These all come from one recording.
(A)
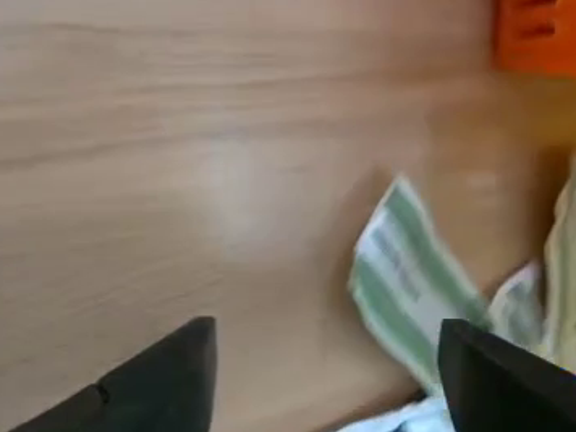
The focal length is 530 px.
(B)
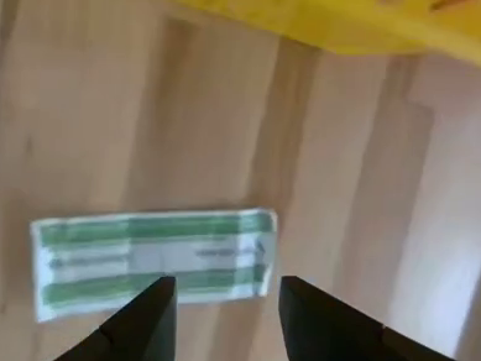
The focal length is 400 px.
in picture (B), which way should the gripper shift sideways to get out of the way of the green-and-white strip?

right

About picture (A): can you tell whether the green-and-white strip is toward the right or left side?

right

